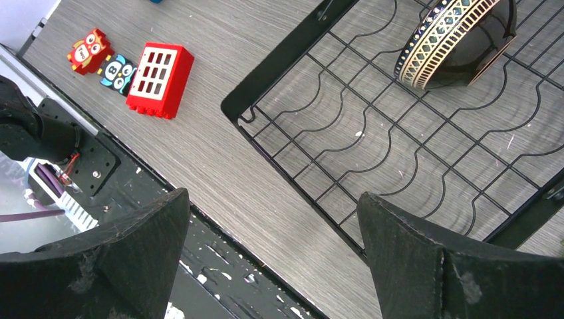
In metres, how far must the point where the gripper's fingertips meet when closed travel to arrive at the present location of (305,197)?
0.160

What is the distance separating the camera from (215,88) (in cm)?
40.4

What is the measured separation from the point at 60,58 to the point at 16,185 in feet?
0.740

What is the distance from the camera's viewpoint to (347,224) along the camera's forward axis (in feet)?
1.067

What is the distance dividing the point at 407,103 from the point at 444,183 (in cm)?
9.4

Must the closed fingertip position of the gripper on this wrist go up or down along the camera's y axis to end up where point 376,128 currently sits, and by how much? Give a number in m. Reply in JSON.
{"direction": "up", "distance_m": 0.056}

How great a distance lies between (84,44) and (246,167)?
349mm

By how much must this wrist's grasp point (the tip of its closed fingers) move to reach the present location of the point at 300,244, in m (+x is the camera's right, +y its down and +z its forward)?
(0.029, 0.077, 0.186)

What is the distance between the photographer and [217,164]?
38.2 cm

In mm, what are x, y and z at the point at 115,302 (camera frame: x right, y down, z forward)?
(-47, 40, 81)

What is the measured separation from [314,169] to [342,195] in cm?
4.4

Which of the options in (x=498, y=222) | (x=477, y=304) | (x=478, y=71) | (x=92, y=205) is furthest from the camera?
(x=92, y=205)

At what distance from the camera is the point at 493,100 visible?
30.0 centimetres

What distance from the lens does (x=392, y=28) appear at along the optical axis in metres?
0.339

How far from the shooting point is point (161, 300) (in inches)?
4.48

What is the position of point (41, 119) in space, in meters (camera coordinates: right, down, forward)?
(-0.318, -0.058, 0.382)

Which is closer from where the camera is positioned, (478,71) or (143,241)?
(143,241)

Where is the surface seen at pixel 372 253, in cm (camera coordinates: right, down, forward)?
(4.2, 4.0, 12.7)

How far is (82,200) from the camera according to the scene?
42.2cm

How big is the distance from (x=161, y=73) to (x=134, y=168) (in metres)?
0.141

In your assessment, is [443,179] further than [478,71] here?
Yes

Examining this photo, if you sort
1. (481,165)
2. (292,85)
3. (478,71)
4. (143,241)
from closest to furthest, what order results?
(143,241), (478,71), (481,165), (292,85)

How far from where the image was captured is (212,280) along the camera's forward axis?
1.159ft

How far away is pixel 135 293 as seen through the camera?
93 mm

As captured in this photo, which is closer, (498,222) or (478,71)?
(478,71)

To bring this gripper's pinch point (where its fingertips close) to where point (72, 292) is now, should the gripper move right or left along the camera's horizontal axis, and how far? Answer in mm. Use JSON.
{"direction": "left", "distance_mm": 44}

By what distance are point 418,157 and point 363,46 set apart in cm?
15.2
